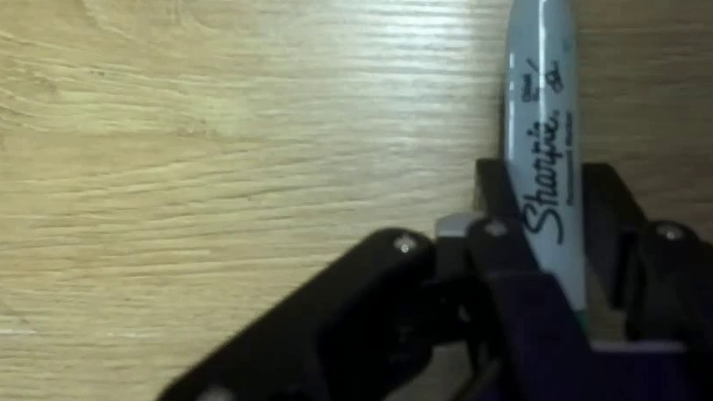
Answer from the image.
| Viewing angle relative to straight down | 7 deg |
